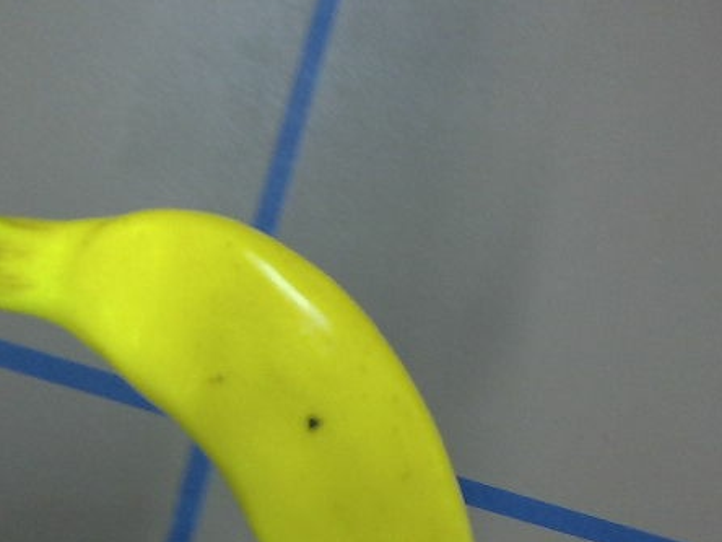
Input: Report the depth value at the point at column 337, row 163.
Output: 33 centimeters.
Input: camera to the point at column 65, row 448 distance pls
Output: 28 centimeters.
Input: Estimate the distance from the camera to the point at column 210, row 171.
Output: 32 centimeters.
